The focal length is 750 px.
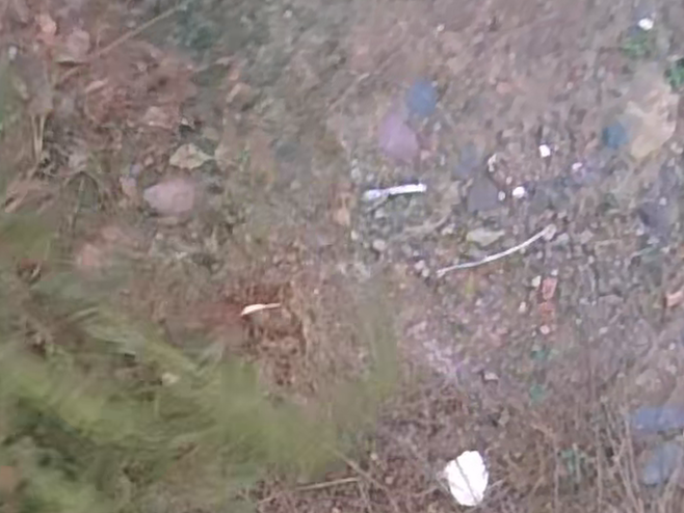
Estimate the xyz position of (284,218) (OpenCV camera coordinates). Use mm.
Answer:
(-66, -41, 849)

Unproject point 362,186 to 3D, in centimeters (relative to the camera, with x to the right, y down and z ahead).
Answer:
(2.0, -7.5, 84.8)

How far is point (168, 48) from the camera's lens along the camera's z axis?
2.847 feet

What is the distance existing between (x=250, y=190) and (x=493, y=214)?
26.6cm

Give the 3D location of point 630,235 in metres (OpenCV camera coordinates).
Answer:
(0.300, -0.019, 0.845)

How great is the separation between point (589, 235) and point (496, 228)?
0.10 metres

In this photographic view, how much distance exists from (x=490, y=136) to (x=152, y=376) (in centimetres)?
50.4

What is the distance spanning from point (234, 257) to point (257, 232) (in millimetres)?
38

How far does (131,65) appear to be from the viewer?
0.86 m

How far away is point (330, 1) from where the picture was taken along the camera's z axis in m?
0.87

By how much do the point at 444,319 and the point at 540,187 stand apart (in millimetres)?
171

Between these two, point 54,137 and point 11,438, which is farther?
point 54,137

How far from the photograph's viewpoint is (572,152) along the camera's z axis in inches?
33.48

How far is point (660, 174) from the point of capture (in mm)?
849

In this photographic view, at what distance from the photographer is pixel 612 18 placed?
34.02 inches

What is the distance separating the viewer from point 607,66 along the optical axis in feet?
2.82

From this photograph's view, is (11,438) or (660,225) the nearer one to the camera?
(11,438)

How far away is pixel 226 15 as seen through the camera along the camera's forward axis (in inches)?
34.39

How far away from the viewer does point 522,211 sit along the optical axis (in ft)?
2.78

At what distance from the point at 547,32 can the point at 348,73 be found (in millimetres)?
212
